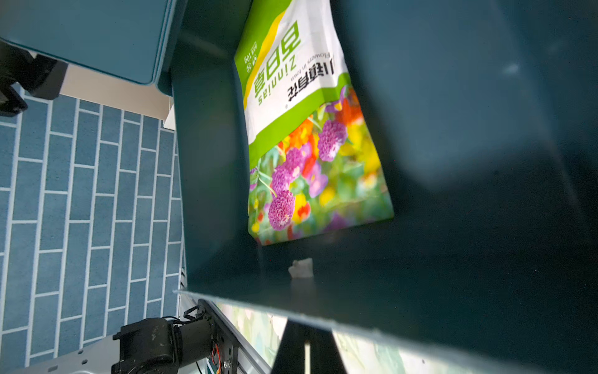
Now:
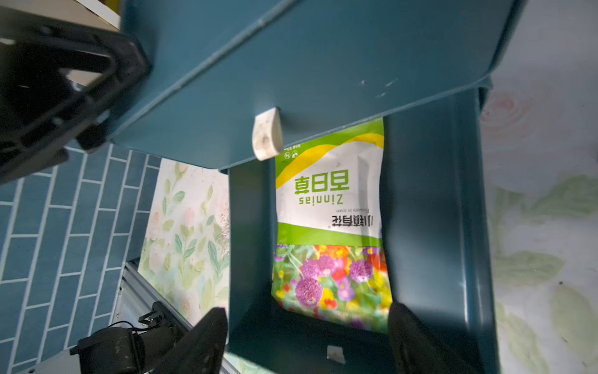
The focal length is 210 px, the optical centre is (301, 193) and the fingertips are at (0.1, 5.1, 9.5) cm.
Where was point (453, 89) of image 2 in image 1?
out of view
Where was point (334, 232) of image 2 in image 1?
[292, 109]
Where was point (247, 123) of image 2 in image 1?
out of view
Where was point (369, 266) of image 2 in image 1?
[340, 126]
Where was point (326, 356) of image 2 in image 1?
[290, 273]
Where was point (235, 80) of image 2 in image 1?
out of view
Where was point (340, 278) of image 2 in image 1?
[310, 170]
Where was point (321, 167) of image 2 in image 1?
[274, 47]
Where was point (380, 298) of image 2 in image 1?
[362, 166]
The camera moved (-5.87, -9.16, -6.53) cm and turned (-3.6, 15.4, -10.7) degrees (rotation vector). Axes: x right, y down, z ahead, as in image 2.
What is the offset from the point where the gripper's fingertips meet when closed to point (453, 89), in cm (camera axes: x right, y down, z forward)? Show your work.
In image 1: out of view, so can't triangulate
Depth ≈ 9.5 cm
Right of the camera ≈ 6.9 cm
Down from the camera ≈ -4.4 cm
Offset = (right, down, depth) - fingertips = (6.9, -4.4, 9.5) - (0.1, 5.1, 9.5) = (6.8, -9.5, 0.0) cm
Between the fingers? no
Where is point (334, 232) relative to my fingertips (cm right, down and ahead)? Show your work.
In image 1: (292, 109)
Lens distortion: small
With the camera's turn undone = (292, 109) rotated by (3.6, -15.4, 10.7) degrees = (251, 84)
Disparity in y = 84 - 232 = -148 px
Pixels from centre = 84 - 193 = -109 px
Depth = (focal length · move down - pixels from centre · move ahead) / disparity = (210 · (-9.16) - (-109) · (-6.53)) / (-148) = (-1923.6 - 711.77) / (-148) = -2635.37 / (-148) = 17.8 cm
Right of the camera ≈ 2.8 cm
Down from the camera ≈ 3.1 cm
Offset = (right, down, depth) - fingertips = (2.8, 3.1, 17.8) - (0.1, 5.1, 9.5) = (2.7, -2.0, 8.3) cm
Between the fingers? no
